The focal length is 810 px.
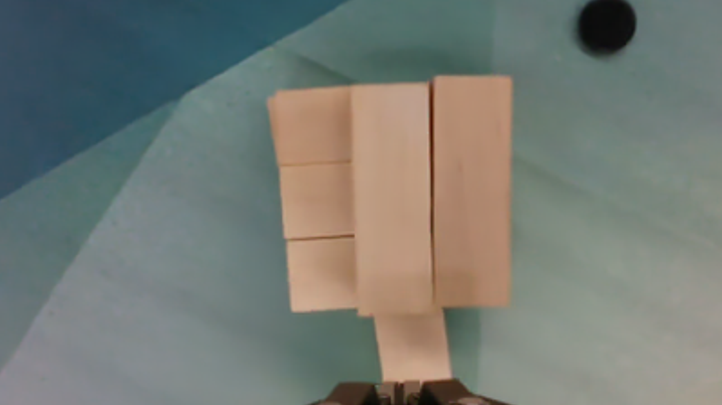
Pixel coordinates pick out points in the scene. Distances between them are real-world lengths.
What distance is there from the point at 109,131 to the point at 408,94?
126 millimetres

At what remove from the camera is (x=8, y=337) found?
32.8 cm

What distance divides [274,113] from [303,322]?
9.4 cm

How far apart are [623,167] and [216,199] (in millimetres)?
161

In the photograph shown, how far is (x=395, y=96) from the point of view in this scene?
0.259m

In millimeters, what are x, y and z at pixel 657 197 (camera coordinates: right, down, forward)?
(118, -2, 321)

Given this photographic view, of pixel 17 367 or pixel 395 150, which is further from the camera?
pixel 17 367

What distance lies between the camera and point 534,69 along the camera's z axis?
0.314 meters

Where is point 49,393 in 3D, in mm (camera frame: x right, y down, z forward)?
(-122, 75, 331)

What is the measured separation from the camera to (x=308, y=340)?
329 millimetres

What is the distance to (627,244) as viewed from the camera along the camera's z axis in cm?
32.3

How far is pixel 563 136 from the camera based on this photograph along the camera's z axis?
1.043ft

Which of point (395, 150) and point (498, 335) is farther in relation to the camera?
point (498, 335)

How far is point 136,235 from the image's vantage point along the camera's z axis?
323mm

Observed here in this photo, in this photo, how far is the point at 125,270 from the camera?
12.80 inches

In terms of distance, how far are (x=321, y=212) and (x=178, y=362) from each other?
0.100 metres

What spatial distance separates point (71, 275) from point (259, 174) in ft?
0.272

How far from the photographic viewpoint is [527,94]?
31.6 centimetres

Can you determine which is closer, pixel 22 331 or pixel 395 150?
pixel 395 150

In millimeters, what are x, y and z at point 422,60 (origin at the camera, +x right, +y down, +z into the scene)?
(24, -55, 314)
